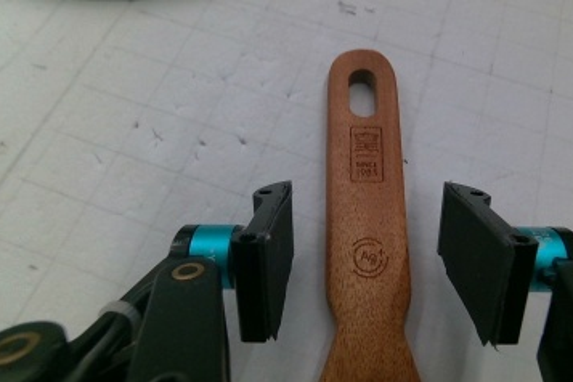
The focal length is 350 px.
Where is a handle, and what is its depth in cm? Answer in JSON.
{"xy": [369, 358], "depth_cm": 9.7}
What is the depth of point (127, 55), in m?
0.135
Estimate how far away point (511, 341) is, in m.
0.073
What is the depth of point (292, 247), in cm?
11.1
